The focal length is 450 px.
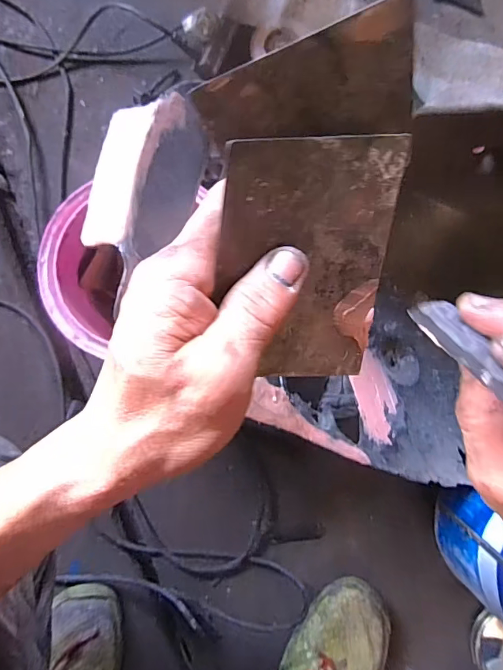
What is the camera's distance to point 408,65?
0.197 m

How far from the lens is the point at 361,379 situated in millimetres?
445

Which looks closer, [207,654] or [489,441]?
[489,441]

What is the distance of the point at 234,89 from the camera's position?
15.9 cm

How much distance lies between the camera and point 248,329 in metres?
0.166

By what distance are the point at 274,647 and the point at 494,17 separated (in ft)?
2.877

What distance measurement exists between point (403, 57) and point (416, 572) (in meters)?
0.601

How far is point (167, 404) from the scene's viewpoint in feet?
0.540

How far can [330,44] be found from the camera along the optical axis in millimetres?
171

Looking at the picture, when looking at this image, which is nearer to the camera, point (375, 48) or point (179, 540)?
point (375, 48)

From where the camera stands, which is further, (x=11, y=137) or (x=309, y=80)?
(x=11, y=137)

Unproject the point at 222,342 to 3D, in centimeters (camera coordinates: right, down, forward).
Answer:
(-0.9, 0.1, 16.3)

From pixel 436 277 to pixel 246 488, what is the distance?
1.144 ft

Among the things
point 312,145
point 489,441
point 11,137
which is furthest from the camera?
point 11,137

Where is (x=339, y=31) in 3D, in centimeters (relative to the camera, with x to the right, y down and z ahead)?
(3.8, -13.1, 16.9)

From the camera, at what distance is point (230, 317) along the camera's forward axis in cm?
16.8

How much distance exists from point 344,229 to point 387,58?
87 millimetres

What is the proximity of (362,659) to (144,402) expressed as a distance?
1.704 feet

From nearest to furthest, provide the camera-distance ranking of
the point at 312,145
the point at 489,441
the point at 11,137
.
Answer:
1. the point at 312,145
2. the point at 489,441
3. the point at 11,137

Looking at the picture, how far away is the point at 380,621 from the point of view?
546mm

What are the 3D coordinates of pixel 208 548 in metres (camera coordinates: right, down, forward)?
(-0.046, 0.237, 0.571)

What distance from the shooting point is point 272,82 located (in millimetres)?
166

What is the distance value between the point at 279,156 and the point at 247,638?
59.5 centimetres
